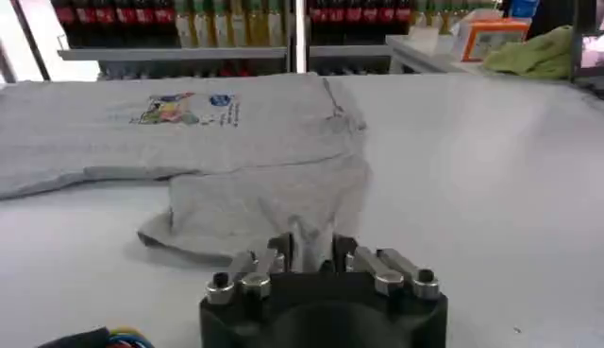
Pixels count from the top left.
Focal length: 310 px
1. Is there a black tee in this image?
No.
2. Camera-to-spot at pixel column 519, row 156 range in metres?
The camera is 0.358 m from the spot at pixel column 519, row 156.
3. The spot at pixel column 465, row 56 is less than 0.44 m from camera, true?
No.
